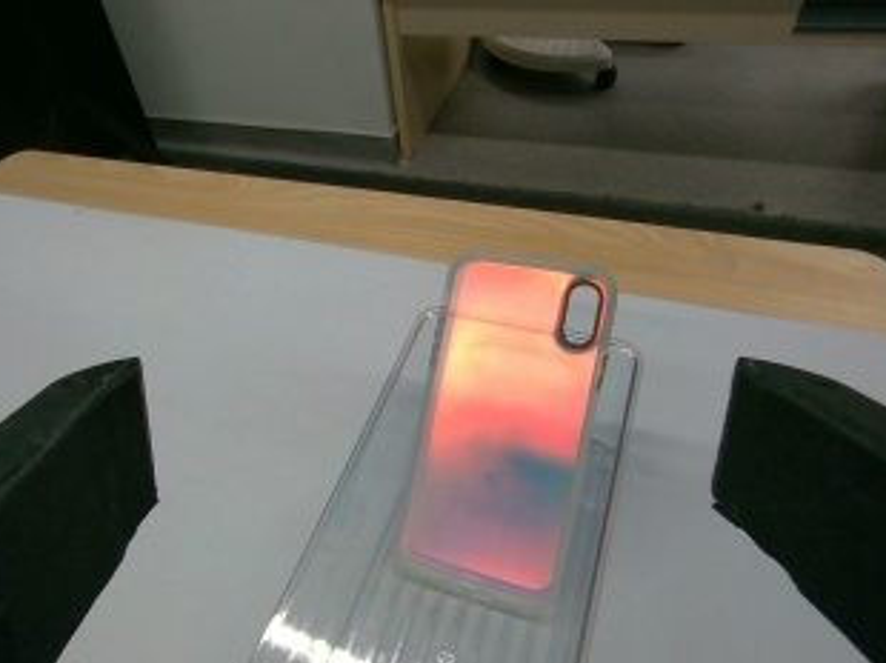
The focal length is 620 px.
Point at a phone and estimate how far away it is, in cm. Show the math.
Location: (493, 501)
Edges: (475, 597), (536, 262)
Apparent size = sqrt((536 - 475)^2 + (597 - 262)^2) = 341 px
Physical size ≈ 14.9 cm
Depth = focal length * physical size / apparent size = 620 * 14.9 / 341 = 27.1 cm
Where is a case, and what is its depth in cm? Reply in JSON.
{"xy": [378, 627], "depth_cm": 26.8}
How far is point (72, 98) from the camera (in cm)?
144.6
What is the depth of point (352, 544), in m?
0.29
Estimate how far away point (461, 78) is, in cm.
190.9
